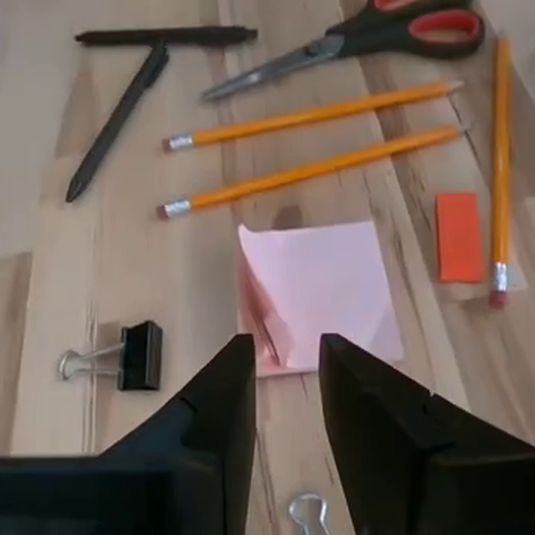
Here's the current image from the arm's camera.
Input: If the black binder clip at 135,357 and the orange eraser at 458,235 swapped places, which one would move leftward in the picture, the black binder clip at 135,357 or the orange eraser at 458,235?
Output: the orange eraser
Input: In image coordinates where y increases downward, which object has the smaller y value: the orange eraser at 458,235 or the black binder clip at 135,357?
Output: the orange eraser
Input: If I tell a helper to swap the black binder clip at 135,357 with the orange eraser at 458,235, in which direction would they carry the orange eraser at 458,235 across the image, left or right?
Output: left
